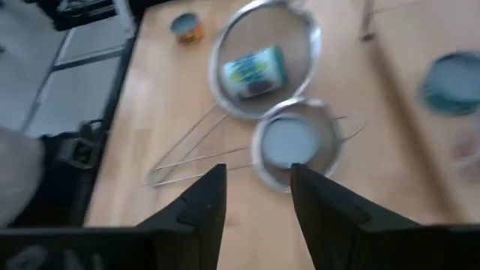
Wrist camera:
Prompt: What left-right and up-down translation of the end effector aligns it with the large strainer at [271, 22], leaving depth alone, in m? Format: JSON Count left and down as positive.
Response: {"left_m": -0.039, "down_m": -0.086}

Prompt: How far is the small strainer at [298, 106] from the end of the gripper fingers, in m? Format: JSON
Response: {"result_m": 0.215}

Prompt: how far forward must the claw go to be level with the large strainer at [271, 22]
Give it in m. Format: JSON
Response: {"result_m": 0.306}

